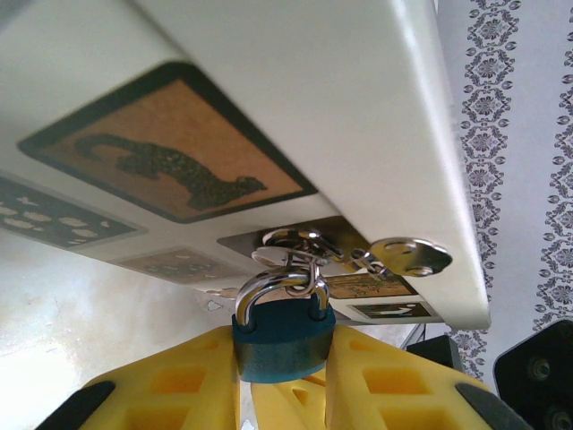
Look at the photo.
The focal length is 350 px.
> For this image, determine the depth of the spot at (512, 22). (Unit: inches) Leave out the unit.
21.5
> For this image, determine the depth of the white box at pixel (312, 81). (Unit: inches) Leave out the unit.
1.6
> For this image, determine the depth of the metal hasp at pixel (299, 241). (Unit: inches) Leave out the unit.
3.1
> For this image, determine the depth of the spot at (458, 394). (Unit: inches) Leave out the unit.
2.4
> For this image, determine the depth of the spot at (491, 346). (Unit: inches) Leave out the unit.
24.0
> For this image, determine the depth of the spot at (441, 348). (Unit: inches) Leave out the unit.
6.7
